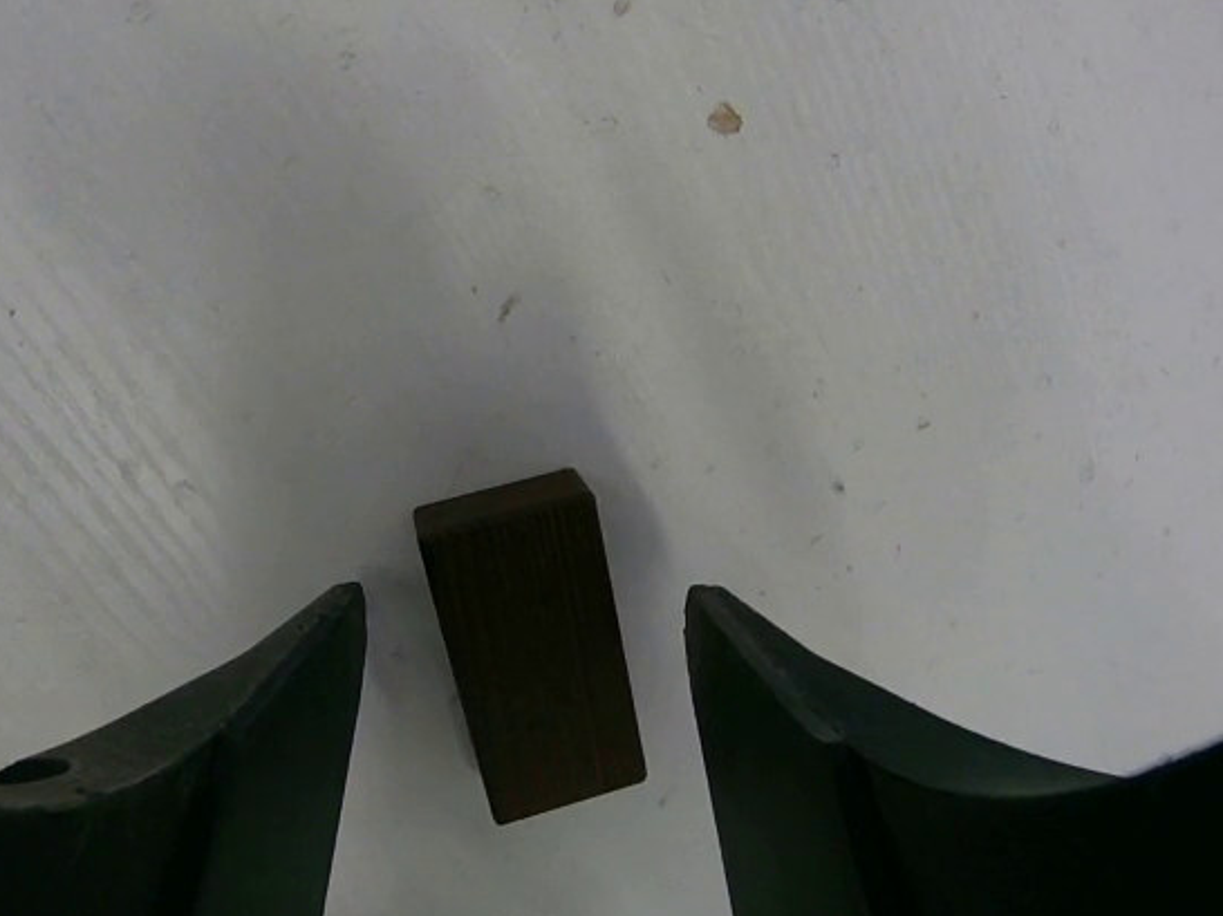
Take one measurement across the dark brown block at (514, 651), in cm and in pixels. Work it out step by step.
Real size ≈ 2.8 cm
Opposite edges: (453, 667), (618, 625)
Apparent size = √((618 - 453)² + (667 - 625)²) = 170 px
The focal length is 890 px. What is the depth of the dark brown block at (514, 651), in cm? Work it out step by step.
Depth = focal length × real size / apparent size = 890 × 2.8 / 170 = 14.7 cm
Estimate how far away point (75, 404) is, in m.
0.139
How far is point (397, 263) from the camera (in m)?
0.144
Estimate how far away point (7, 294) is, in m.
0.134
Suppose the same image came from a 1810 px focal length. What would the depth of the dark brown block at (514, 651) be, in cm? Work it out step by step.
Depth = focal length × real size / apparent size = 1810 × 2.8 / 170 = 29.8 cm
